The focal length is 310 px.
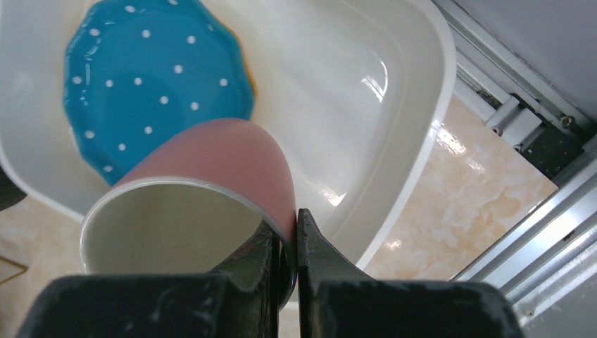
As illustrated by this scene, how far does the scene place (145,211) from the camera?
14.5cm

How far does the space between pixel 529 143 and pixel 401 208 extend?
17.4cm

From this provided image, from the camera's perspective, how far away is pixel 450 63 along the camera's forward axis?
20.7 cm

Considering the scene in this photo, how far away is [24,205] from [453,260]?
1.717 ft

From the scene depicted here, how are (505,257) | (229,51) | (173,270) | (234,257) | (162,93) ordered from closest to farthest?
(234,257)
(173,270)
(229,51)
(162,93)
(505,257)

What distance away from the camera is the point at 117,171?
1.021 feet

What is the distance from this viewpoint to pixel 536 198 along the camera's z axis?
0.976ft

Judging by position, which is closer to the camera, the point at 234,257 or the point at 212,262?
the point at 234,257

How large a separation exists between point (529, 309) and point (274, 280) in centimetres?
37.8

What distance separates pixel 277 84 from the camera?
30.3cm

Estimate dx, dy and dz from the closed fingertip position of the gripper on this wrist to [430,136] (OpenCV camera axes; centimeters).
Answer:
(9.9, -4.6, 7.1)

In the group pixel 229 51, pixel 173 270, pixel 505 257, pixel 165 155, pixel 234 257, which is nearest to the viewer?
pixel 234 257

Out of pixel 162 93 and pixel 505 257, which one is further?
pixel 505 257

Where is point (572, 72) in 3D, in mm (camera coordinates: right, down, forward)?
(254, -91, 280)

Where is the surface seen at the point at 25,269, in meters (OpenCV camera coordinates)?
(-0.370, 0.133, 0.408)

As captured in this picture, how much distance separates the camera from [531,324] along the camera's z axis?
0.324 meters

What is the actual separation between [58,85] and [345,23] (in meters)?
0.289

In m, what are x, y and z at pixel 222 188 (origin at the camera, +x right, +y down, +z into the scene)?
(-0.025, 0.006, 0.102)

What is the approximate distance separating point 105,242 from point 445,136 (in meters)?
0.287

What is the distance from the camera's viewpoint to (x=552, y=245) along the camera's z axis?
0.997 feet

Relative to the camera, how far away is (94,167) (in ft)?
1.001

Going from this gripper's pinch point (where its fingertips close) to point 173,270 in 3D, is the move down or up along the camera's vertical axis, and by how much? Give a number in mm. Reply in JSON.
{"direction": "down", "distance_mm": 29}

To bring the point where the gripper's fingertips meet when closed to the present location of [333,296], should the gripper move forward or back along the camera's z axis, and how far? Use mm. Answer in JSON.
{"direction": "back", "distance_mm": 115}

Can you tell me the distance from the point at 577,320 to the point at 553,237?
0.099 m

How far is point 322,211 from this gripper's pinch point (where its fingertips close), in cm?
18.2

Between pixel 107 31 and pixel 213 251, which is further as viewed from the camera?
pixel 107 31

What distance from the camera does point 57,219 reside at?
383mm
